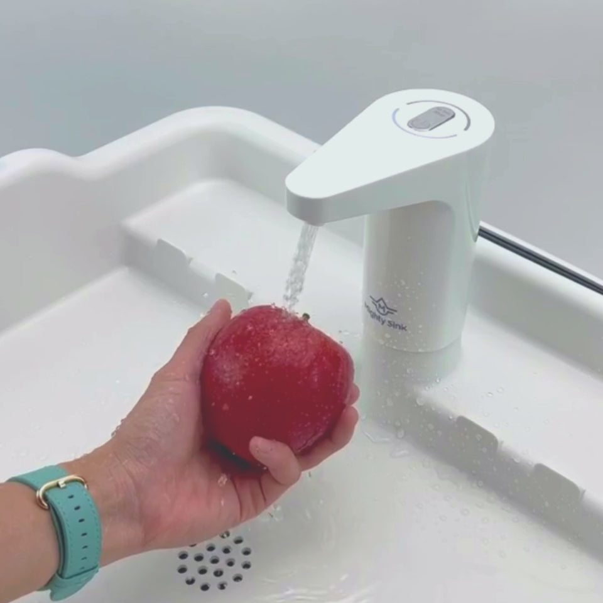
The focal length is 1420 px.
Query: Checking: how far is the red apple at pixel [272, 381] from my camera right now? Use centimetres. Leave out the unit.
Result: 74.0
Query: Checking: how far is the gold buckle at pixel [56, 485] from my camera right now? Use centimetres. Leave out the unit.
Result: 73.2
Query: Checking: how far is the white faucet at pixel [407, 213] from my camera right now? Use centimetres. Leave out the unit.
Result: 77.3
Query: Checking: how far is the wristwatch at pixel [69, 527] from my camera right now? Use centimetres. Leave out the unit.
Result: 72.5
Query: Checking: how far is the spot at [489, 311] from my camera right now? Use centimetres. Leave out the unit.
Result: 90.9
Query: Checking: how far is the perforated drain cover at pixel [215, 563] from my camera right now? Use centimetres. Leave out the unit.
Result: 80.8
